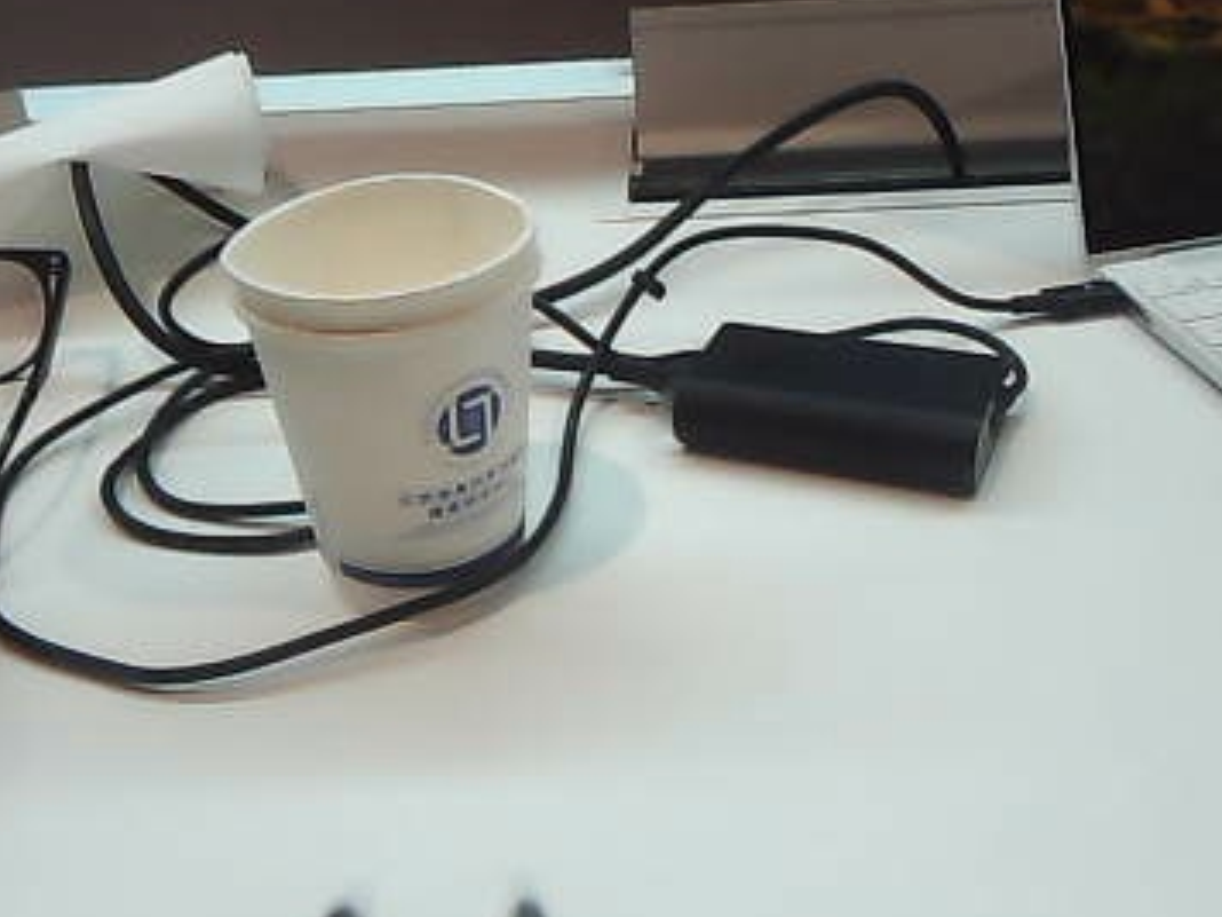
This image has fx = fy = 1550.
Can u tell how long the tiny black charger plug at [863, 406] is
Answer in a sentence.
It comes to about 3.7 inches.
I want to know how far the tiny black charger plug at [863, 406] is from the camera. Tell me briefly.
Around 17.2 inches.
